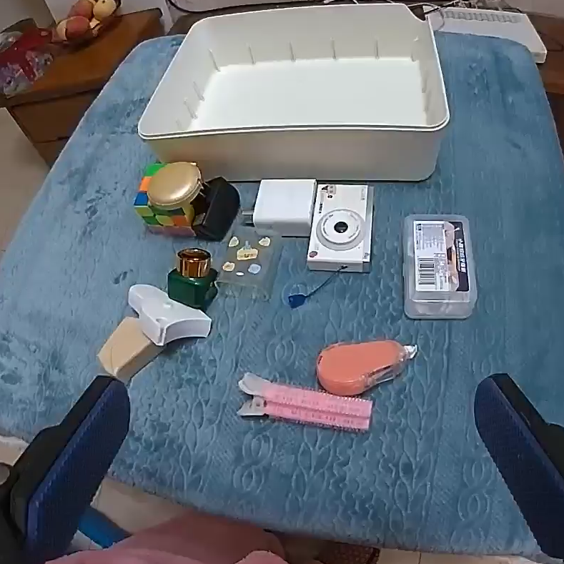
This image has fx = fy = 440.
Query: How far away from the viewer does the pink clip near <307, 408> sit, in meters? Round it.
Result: Approximately 0.32 meters.
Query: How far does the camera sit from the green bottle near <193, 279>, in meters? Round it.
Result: It's 0.38 meters away.
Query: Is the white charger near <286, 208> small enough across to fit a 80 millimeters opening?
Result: Yes
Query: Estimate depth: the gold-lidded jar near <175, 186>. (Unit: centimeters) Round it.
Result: That's 39 centimeters.
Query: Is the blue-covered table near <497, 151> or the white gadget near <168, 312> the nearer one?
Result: The white gadget is nearer the lens.
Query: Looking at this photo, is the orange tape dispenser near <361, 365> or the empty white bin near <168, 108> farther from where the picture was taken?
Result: The empty white bin is deeper.
